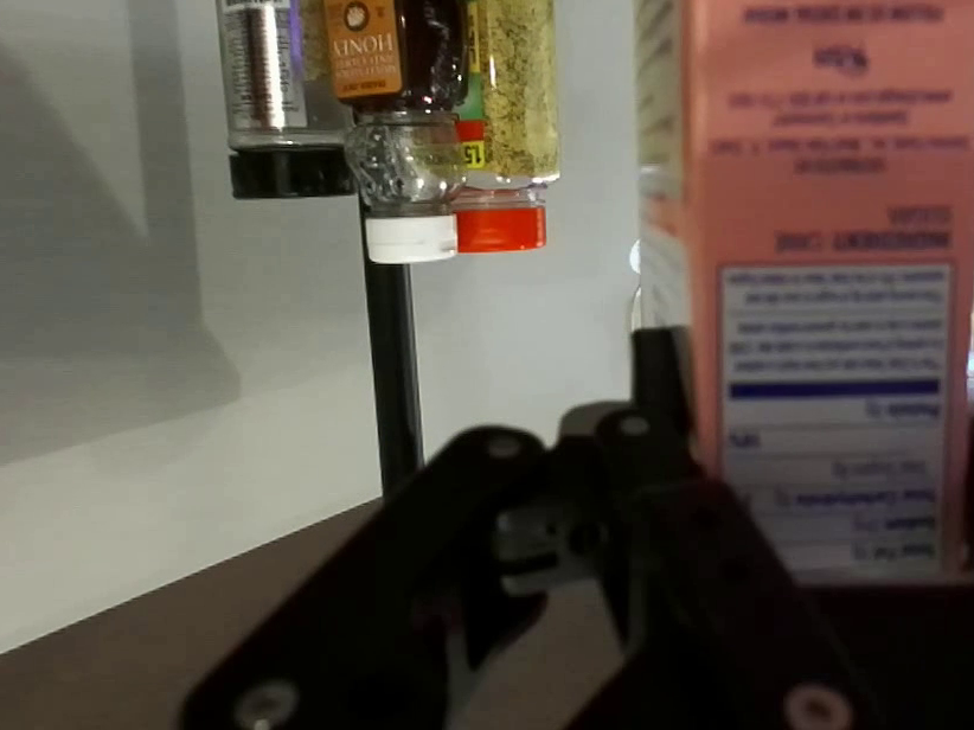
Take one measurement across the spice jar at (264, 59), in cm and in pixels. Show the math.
Physical span ≈ 4.7 cm
Edges: (222, 64), (326, 54)
Span in the image = sqrt((326 - 222)^2 + (64 - 54)^2) = 104 px
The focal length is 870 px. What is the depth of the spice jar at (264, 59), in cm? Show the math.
Depth = focal length * physical span / span in the image = 870 * 4.7 / 104 = 39.3 cm
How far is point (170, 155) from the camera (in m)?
0.607
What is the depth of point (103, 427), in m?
0.574
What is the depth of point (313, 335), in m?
0.716
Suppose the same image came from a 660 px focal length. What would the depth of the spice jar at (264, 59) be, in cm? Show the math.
Depth = focal length * physical span / span in the image = 660 * 4.7 / 104 = 29.8 cm
